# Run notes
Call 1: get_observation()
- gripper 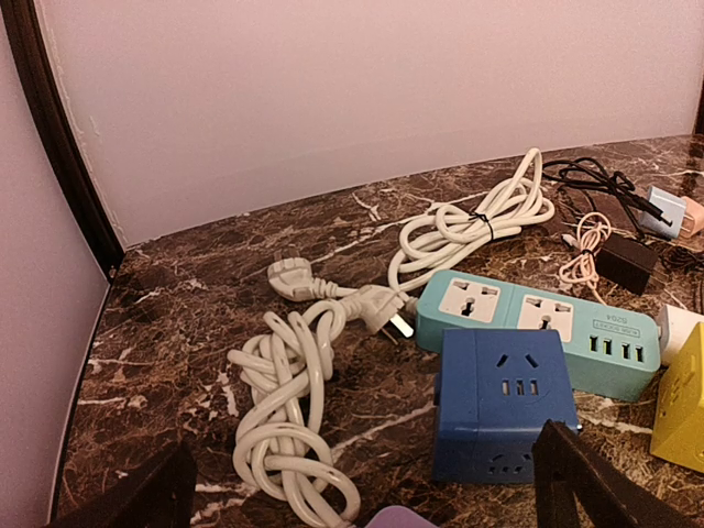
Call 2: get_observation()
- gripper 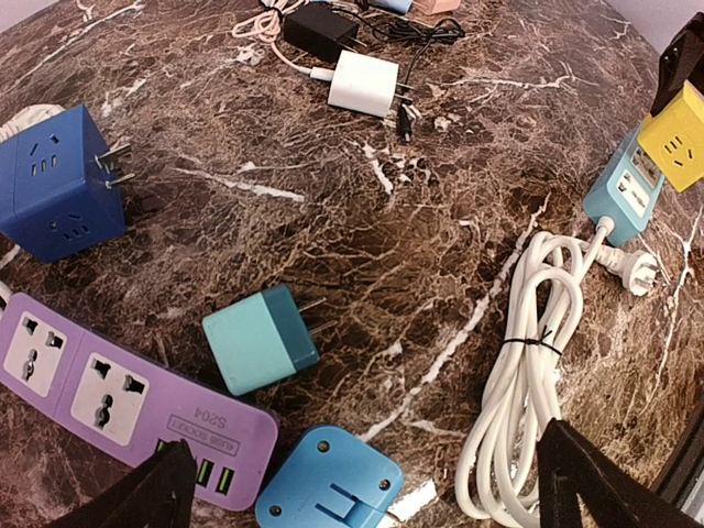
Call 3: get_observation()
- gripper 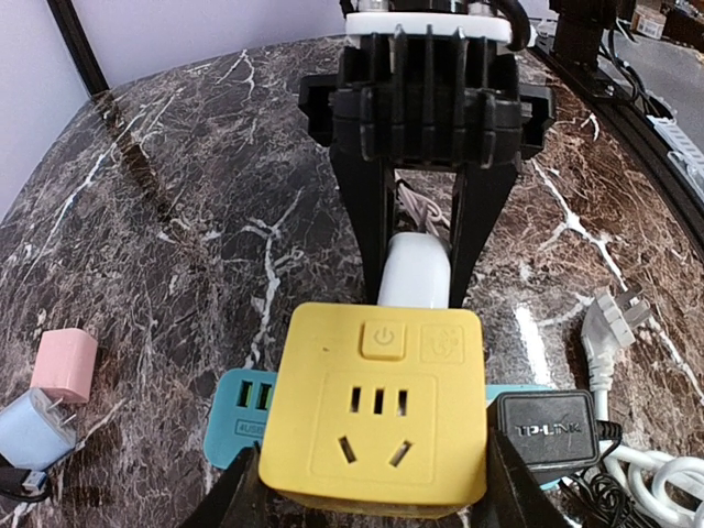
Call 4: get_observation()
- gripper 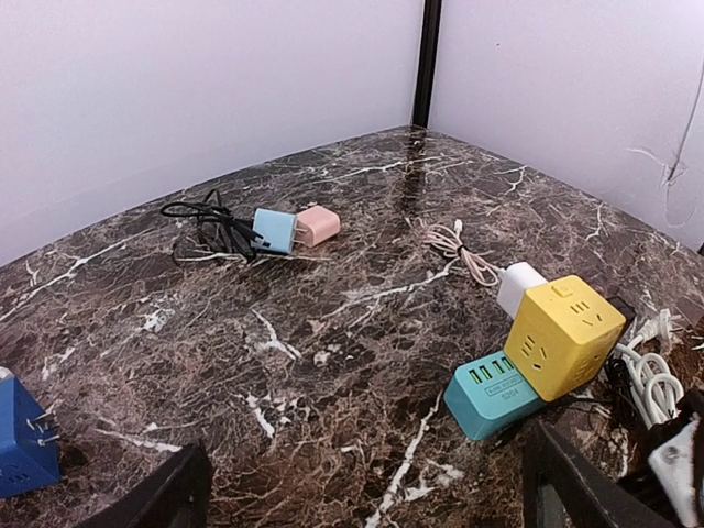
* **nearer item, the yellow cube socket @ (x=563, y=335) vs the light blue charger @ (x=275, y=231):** The yellow cube socket
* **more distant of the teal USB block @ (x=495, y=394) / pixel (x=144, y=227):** Pixel (x=144, y=227)
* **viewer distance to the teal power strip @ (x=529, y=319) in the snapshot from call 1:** 8 inches
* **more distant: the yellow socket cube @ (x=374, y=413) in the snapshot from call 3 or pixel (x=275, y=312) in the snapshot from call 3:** Pixel (x=275, y=312) in the snapshot from call 3
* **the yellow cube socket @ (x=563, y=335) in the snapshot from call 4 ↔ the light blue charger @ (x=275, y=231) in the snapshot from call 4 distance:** 11 inches
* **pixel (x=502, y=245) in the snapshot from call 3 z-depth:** 9 inches
